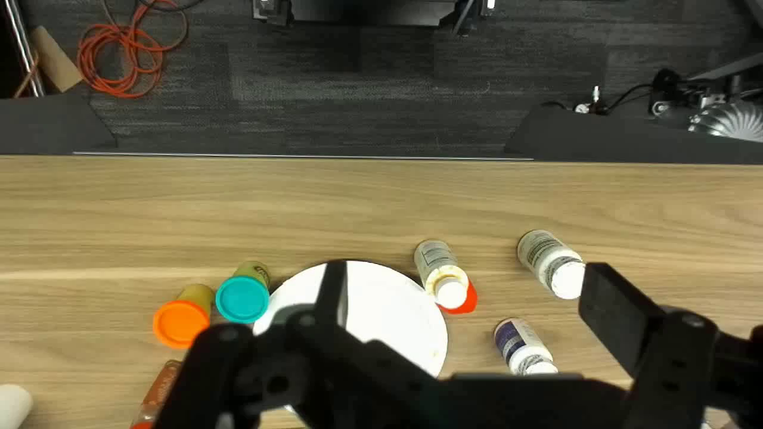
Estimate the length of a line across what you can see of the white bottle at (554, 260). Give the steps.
Actual size: about 4.5 cm
Endpoints: (539, 281), (566, 245)
Size in pixels = sqrt((566 - 539)^2 + (281 - 245)^2) = 45 px
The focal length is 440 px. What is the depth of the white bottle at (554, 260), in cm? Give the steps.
Distance from the camera = focal length * actual size / size in pixels = 440 * 4.5 / 45 = 44.0 cm
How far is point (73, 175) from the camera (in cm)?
43.0
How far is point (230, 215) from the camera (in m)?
0.454
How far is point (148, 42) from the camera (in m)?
1.375
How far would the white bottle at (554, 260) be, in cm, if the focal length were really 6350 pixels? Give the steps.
Distance from the camera = focal length * actual size / size in pixels = 6350 * 4.5 / 45 = 635.0 cm
